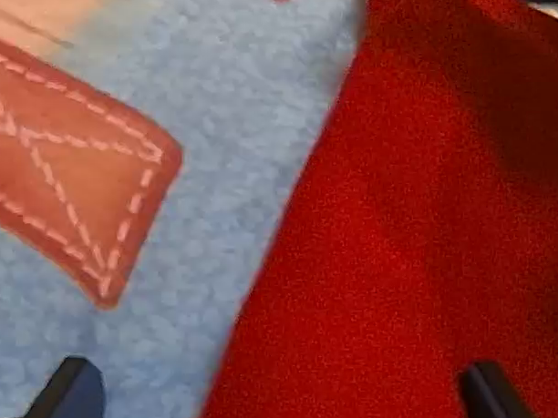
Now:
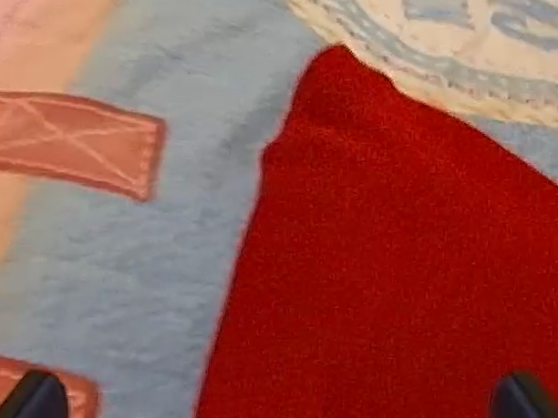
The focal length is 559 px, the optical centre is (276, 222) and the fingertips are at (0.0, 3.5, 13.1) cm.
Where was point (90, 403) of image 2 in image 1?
[166, 165]
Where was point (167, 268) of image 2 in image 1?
[288, 66]
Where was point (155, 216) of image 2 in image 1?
[287, 16]
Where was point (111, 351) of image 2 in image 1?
[208, 122]
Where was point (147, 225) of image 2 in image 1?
[277, 20]
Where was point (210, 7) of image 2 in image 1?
out of view
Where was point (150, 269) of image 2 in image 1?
[271, 60]
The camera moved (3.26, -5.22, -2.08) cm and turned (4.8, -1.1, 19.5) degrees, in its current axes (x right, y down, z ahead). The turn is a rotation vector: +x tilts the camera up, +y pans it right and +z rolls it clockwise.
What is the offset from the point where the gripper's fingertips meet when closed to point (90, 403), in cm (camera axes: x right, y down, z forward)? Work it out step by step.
Same point in image 1: (166, 165)
Lens distortion: too large to triangulate
Estimated depth ≈ 16.5 cm
Right of the camera ≈ -5.9 cm
Down from the camera ≈ 5.8 cm
From the fingertips = (right, down, depth) - fingertips = (-5.9, 5.8, 16.5) - (0.0, 3.5, 13.1) = (-5.9, 2.3, 3.4) cm
Between the fingers? no
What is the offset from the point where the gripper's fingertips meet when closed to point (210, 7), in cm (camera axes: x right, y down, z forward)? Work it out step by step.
Same point in image 1: out of view, so can't triangulate
Estimated depth ≈ 29.4 cm
Right of the camera ≈ -3.7 cm
Down from the camera ≈ -12.0 cm
From the fingertips = (right, down, depth) - fingertips = (-3.7, -12.0, 29.4) - (0.0, 3.5, 13.1) = (-3.7, -15.5, 16.3) cm
Between the fingers? no
